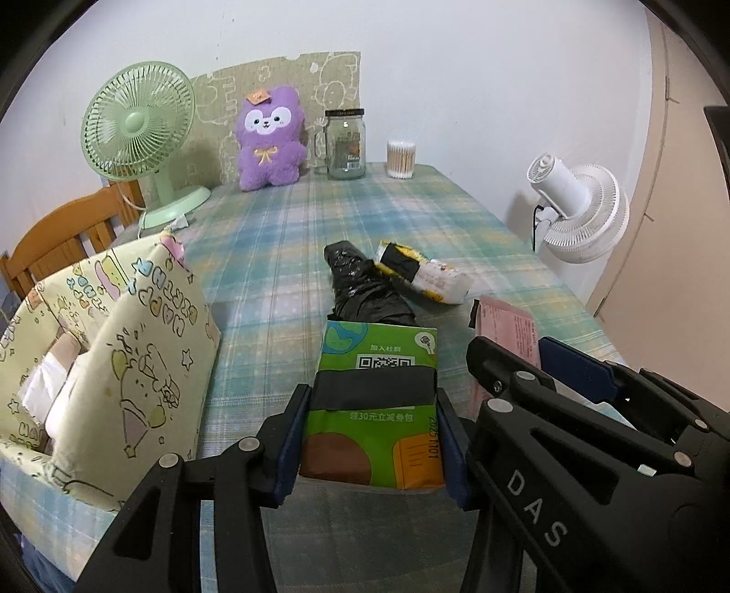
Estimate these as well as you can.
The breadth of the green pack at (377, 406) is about 1.8 inches.
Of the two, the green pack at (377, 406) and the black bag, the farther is the black bag.
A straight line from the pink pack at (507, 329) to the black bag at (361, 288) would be 4.2 inches long.
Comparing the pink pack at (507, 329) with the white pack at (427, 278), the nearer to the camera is the pink pack.
